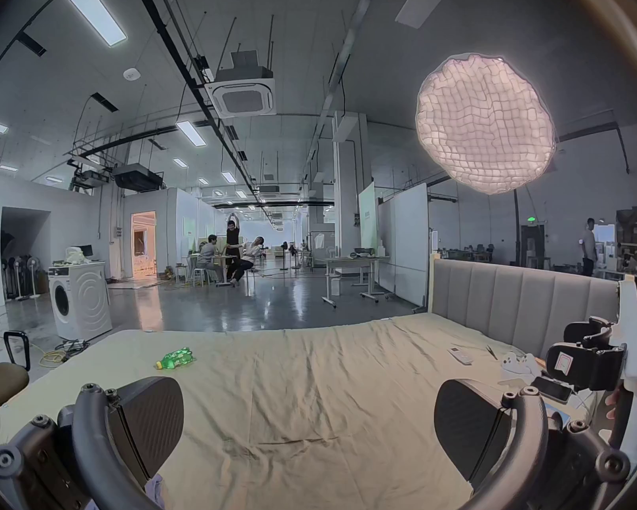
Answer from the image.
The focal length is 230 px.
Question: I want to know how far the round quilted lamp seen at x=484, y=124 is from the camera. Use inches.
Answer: 34.8

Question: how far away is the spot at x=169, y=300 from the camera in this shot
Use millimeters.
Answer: 3741

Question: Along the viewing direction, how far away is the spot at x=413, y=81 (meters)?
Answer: 4.316

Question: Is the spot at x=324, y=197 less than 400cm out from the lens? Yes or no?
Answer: No.

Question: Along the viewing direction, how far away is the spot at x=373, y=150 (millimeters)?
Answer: 7178

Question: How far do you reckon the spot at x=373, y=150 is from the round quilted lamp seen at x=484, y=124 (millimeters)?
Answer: 7005

